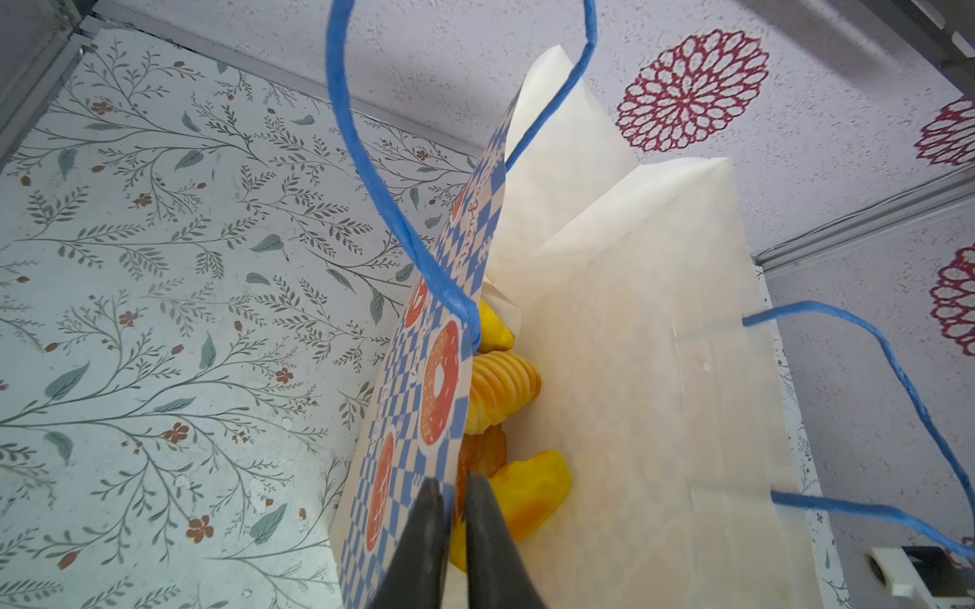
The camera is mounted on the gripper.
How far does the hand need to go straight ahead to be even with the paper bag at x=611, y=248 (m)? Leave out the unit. 0.204
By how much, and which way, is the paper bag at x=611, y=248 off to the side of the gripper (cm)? right: 12.8
